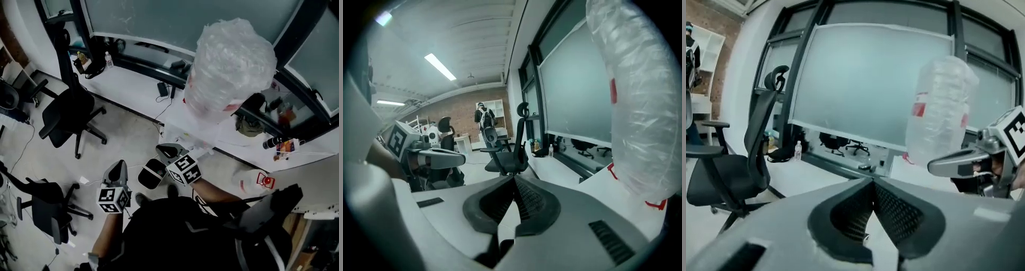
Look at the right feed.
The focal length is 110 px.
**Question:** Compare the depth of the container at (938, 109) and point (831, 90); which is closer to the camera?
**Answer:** Should be the container at (938, 109).

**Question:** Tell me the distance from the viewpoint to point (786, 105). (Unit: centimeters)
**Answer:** Around 120.5 cm.

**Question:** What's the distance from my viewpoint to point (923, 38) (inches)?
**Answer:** Depth: 29.3 in.

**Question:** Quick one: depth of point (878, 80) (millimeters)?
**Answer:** 950 mm, roughly.

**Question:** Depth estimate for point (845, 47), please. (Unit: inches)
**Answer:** 39.4 in from the camera.

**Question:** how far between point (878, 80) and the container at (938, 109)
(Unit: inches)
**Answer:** About 29.7 in, straight-line.

